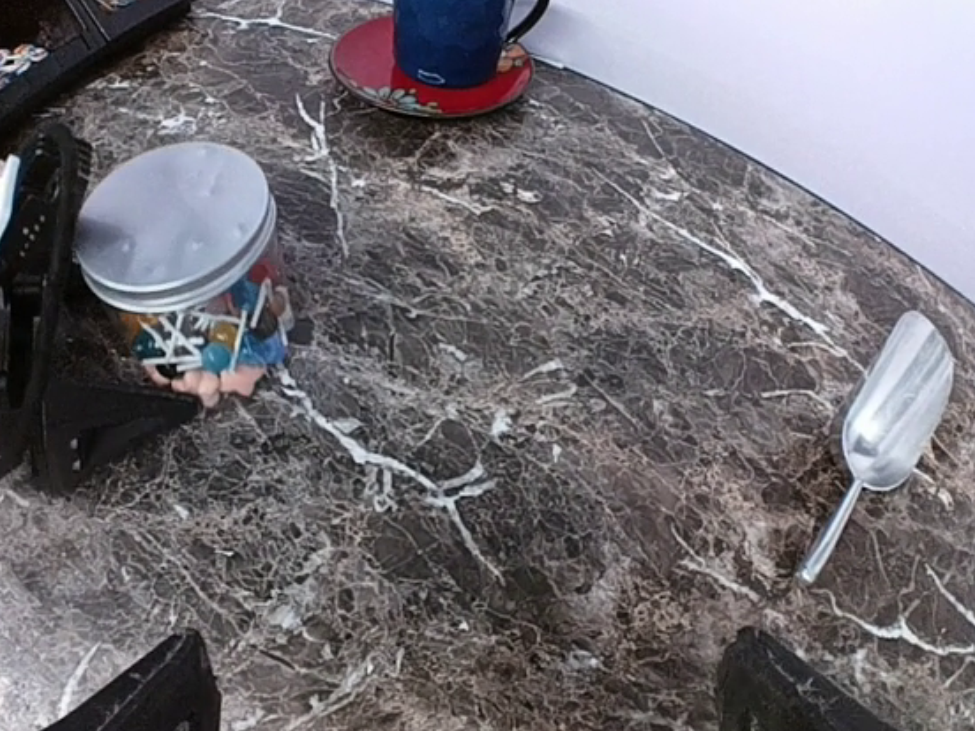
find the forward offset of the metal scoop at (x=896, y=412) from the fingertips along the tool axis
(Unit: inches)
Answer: Approx. 7.0 in
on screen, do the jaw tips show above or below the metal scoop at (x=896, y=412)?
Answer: Below
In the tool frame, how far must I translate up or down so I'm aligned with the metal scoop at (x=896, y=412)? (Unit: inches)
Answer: Down by 2.2 in
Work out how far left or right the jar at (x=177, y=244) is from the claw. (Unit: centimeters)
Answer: Left by 11.8 cm
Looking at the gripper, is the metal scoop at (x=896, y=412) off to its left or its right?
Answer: Right
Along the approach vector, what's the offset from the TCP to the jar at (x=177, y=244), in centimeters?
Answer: Approx. 16.0 cm
